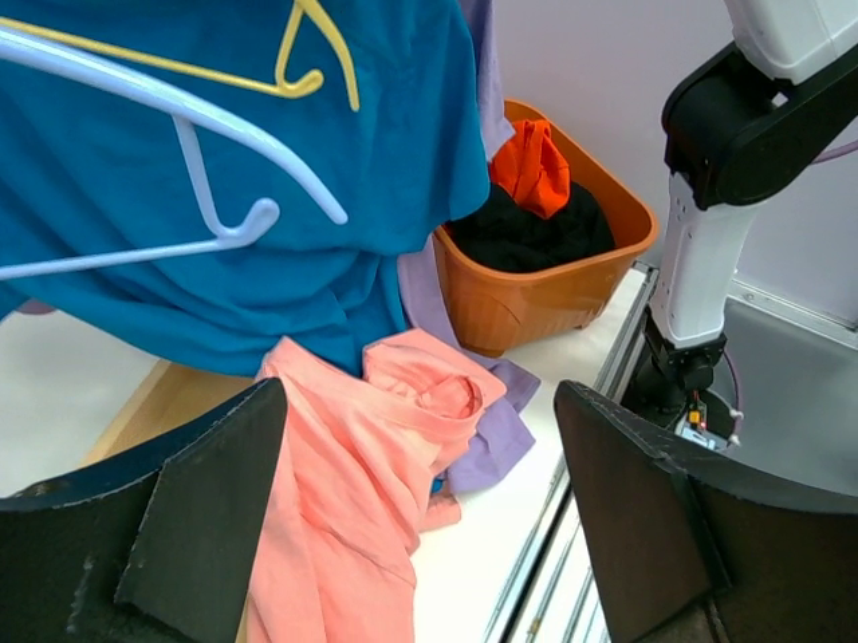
Operator: Given the purple garment at (488, 429), is the blue t-shirt at (389, 148) down or up from it in the picture?
Robot: up
Operator: Is the purple garment at (488, 429) right or left of the gripper's fingertips from this viewpoint?
Robot: right
Operator: Compared to the pink garment at (349, 469), is the blue t-shirt at (389, 148) down or up on screen?
Robot: up
Operator: Where is the purple garment at (488, 429) relative to the pink garment at (349, 469) in the image, left or right?
Robot: right
Operator: Is the gripper situated to the left of the blue t-shirt at (389, 148)?
Robot: no
